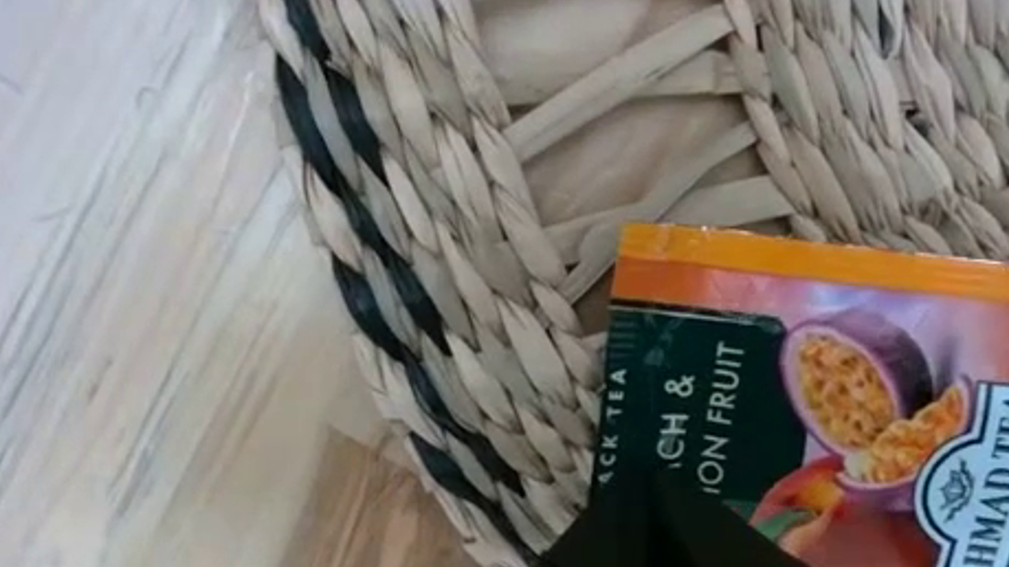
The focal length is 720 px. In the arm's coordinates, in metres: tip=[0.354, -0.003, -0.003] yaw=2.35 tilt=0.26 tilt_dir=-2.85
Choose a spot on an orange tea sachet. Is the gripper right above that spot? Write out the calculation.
Orange tea sachet: at (878, 440)
Where the gripper would land: (646, 499)
Gap right in the image: about 0.030 m
Gap up in the image: about 0.011 m
Image right, in the arm's axes = (cos(yaw), sin(yaw)) = (cos(2.35), sin(2.35)) = (-0.703, 0.711)
Image up, in the arm's axes = (-sin(yaw), cos(yaw)) = (-0.711, -0.703)
Move = gap right * image right + gap up * image up = 0.030 * (-0.703, 0.711) + 0.011 * (-0.711, -0.703) = (-0.029, 0.014) m
Goal = tip + move = (0.354, -0.003) + (-0.029, 0.014) = (0.325, 0.011) m
Length of the move = sqrt((-0.029)^2 + 0.014^2) = 0.032 m
Lined up (within 0.02 m)? 0.032 >= 0.02, so no
